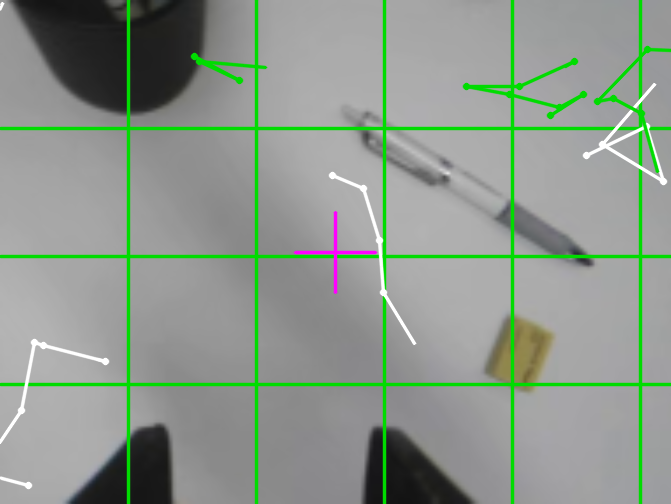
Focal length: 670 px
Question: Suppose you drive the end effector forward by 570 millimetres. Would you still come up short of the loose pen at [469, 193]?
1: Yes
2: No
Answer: 2

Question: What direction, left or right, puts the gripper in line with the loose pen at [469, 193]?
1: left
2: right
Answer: 2

